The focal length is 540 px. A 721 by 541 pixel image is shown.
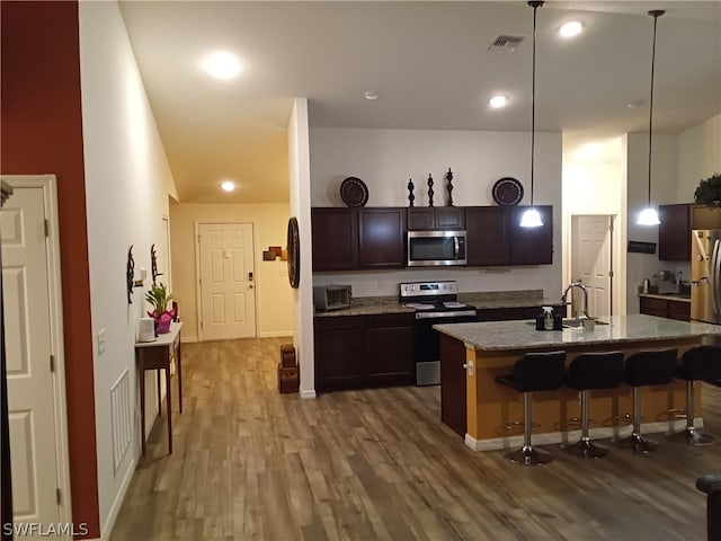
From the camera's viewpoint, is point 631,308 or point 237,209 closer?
point 631,308

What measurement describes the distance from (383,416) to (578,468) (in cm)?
178

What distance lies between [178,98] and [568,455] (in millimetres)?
4560

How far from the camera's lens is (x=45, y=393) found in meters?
2.72

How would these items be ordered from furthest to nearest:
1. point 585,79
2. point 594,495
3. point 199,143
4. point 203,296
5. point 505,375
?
point 203,296 > point 199,143 > point 585,79 > point 505,375 > point 594,495

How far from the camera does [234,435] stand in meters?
4.49

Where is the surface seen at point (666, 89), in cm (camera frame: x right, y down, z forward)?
(317, -187, 557)

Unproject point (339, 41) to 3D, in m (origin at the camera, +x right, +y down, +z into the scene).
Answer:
(-0.16, -1.79, 4.20)

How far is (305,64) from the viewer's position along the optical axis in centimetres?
457

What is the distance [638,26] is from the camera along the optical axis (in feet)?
14.1

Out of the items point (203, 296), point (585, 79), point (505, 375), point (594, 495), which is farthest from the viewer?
point (203, 296)

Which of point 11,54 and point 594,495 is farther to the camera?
point 594,495

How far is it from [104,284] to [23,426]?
2.70ft

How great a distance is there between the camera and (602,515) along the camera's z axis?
10.0ft

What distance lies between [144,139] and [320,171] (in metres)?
2.03

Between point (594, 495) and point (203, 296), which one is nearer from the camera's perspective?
point (594, 495)

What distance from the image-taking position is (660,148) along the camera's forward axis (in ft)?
23.3

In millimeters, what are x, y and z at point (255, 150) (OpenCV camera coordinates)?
(-1296, -1477, 6621)

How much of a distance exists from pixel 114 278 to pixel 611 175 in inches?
294

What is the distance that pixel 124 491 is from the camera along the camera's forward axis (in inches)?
134

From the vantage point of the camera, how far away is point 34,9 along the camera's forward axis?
2.59 m

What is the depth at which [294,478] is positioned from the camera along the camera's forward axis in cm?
364

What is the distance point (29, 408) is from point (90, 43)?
1939 mm
